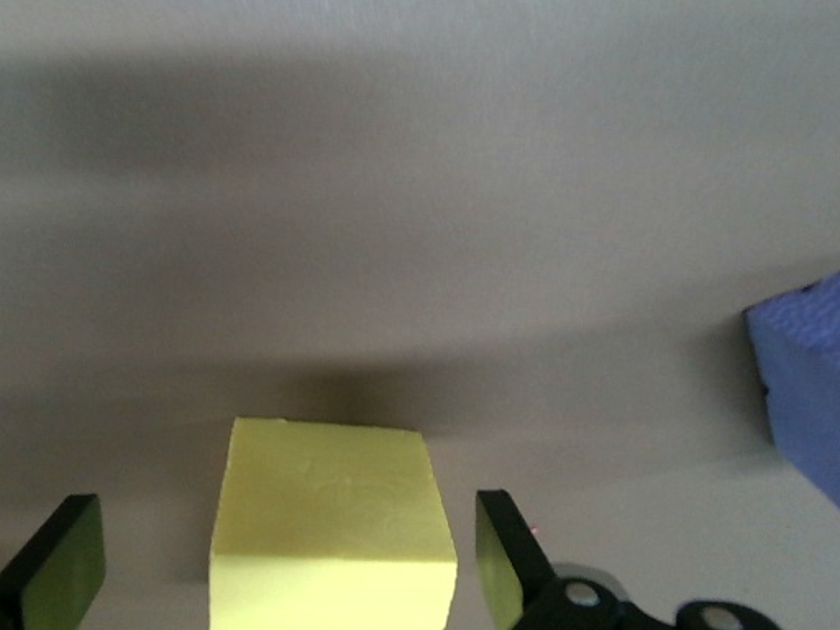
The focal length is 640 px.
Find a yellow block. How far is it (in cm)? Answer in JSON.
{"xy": [333, 553], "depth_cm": 15.8}
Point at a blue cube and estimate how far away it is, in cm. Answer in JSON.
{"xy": [799, 330], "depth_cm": 18.1}
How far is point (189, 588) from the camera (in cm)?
23.1
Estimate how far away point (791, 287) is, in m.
0.20
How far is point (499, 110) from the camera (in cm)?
17.5
